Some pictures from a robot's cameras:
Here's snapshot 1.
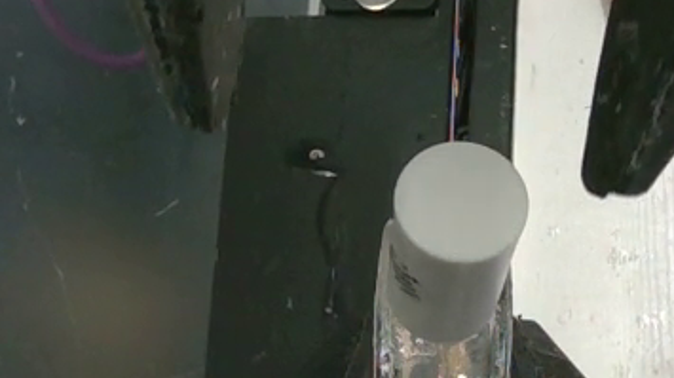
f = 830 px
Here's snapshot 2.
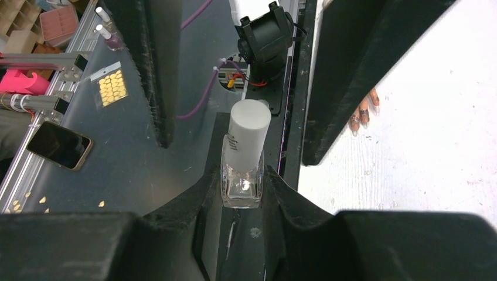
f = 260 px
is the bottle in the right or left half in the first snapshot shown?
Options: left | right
right

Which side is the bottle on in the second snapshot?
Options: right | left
left

